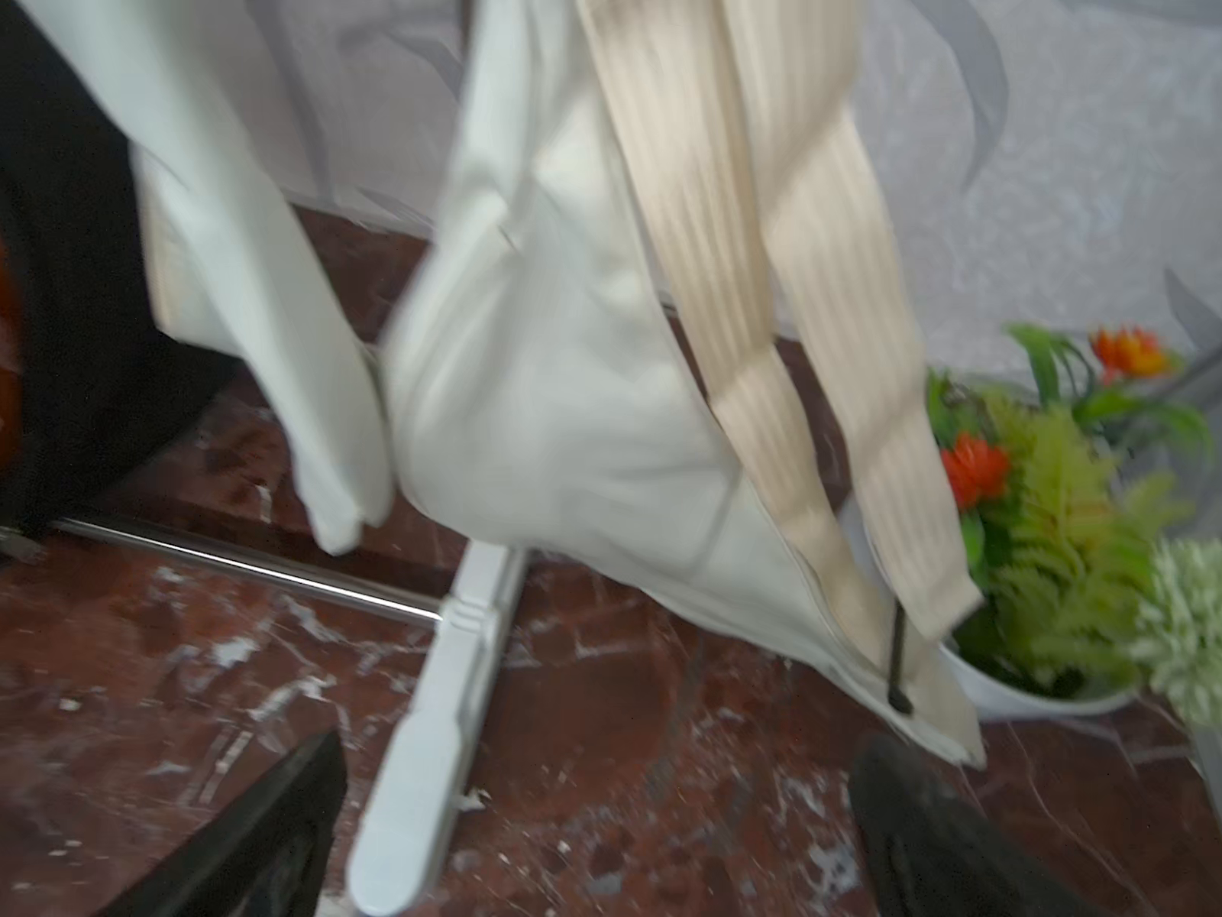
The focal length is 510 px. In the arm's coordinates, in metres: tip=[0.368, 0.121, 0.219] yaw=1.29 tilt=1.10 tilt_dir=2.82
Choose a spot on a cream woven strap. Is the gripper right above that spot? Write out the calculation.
Cream woven strap: at (724, 78)
Going straight down, the gripper lands at: (565, 829)
Error right in the image ≈ 0.020 m
Error up in the image ≈ 0.103 m
Image right, in the arm's axes = (cos(yaw), sin(yaw)) = (cos(1.29), sin(1.29)) = (0.277, 0.961)
Image up, in the arm's axes = (-sin(yaw), cos(yaw)) = (-0.961, 0.277)
Move = error right * image right + error up * image up = 0.020 * (0.277, 0.961) + 0.103 * (-0.961, 0.277) = (-0.093, 0.048) m
Target = tip + move = (0.368, 0.121) + (-0.093, 0.048) = (0.275, 0.169) m
Distance to move = sqrt((-0.093)^2 + 0.048^2) = 0.105 m
Lined up (within 0.02 m)? 0.105 >= 0.02, so no
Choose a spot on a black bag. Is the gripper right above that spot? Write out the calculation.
Black bag: at (117, 387)
Going straight down, the gripper lands at: (565, 829)
Error right in the image ≈ -0.258 m
Error up in the image ≈ 0.184 m
Image right, in the arm's axes = (cos(yaw), sin(yaw)) = (cos(1.29), sin(1.29)) = (0.277, 0.961)
Image up, in the arm's axes = (-sin(yaw), cos(yaw)) = (-0.961, 0.277)
Move = error right * image right + error up * image up = -0.258 * (0.277, 0.961) + 0.184 * (-0.961, 0.277) = (-0.248, -0.197) m
Target = tip + move = (0.368, 0.121) + (-0.248, -0.197) = (0.120, -0.076) m
Distance to move = sqrt((-0.248)^2 + (-0.197)^2) = 0.317 m
Lined up (within 0.02 m)? 0.317 >= 0.02, so no
